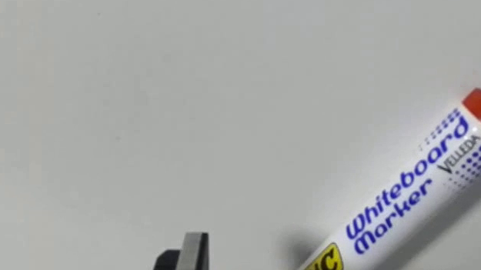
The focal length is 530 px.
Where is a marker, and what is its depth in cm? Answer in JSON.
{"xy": [472, 137], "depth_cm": 15.3}
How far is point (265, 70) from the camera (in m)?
0.163
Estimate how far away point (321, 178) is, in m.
0.182
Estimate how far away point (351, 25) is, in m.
0.155
